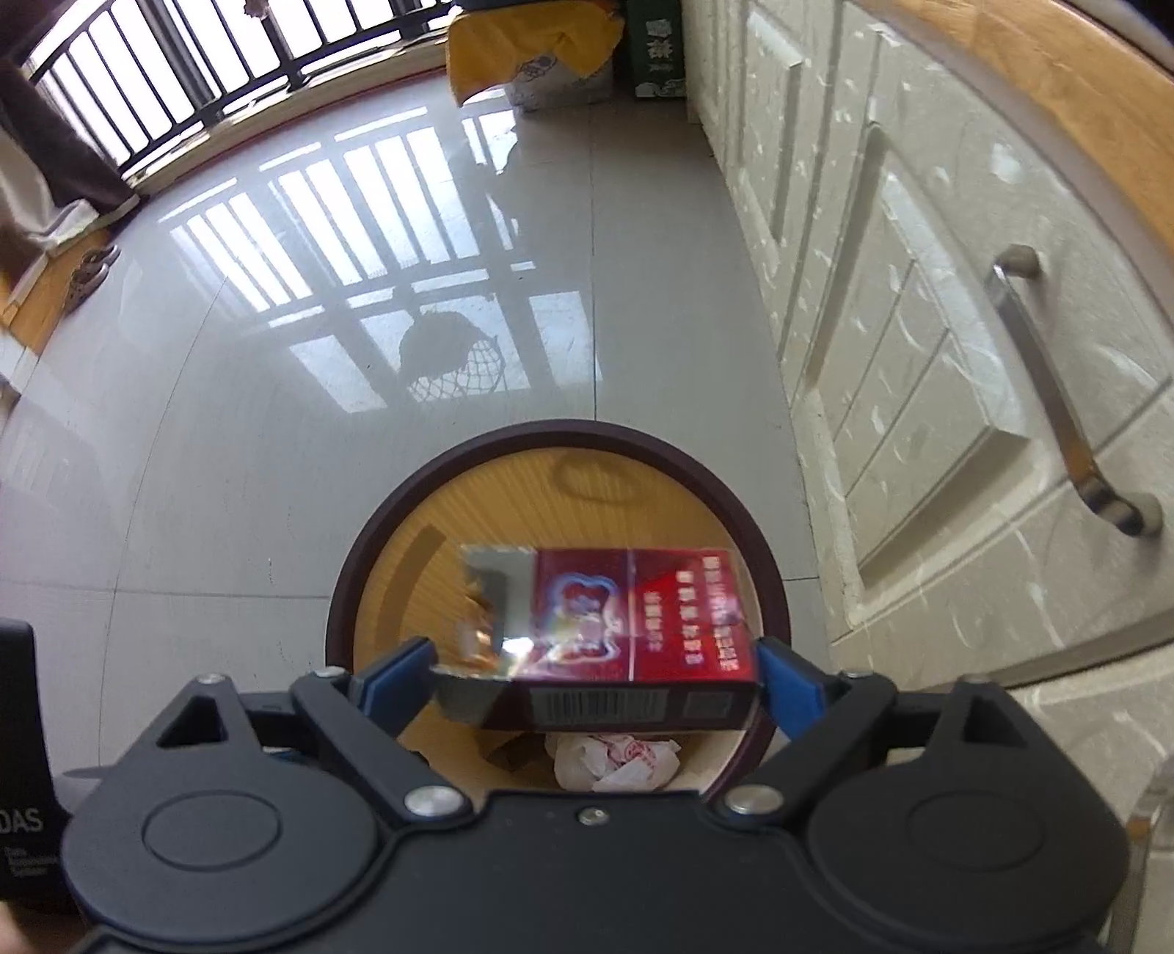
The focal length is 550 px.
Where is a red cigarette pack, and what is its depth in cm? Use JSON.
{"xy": [630, 630], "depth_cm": 12.6}
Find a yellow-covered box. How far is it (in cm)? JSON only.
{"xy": [535, 52], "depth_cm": 75.2}
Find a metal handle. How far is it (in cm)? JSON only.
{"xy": [1057, 396], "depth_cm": 10.7}
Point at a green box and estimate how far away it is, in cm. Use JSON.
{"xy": [656, 52], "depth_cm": 80.4}
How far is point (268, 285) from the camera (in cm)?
84.4
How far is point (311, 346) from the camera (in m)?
0.747
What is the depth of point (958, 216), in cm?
16.9
